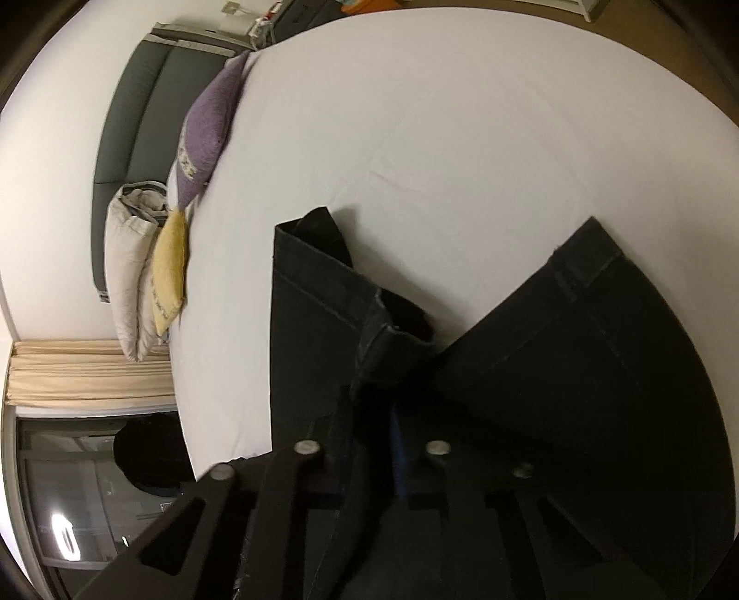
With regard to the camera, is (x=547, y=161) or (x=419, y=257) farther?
(x=419, y=257)

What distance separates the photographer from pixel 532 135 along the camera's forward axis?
8.0 cm

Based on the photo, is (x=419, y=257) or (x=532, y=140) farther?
(x=419, y=257)

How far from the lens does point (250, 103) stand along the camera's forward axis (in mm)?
405

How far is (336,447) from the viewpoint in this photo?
0.08 metres

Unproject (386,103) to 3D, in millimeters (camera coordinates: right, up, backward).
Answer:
(12, 134, -142)

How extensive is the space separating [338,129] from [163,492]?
2.47 metres

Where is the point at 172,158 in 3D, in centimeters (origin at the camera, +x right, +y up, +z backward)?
(-122.7, 100.2, -128.2)

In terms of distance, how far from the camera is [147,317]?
1.29 meters

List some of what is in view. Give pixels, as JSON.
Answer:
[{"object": "grey headboard", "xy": [134, 138]}]

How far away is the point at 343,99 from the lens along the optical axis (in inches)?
7.03

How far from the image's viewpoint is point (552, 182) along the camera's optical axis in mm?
77

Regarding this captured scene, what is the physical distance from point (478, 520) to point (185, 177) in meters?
0.97

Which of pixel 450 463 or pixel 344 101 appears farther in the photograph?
pixel 344 101

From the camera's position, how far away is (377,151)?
0.484 ft

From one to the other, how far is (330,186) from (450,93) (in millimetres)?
104

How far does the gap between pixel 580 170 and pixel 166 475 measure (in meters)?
2.38

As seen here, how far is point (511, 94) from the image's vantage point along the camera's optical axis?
8.3cm
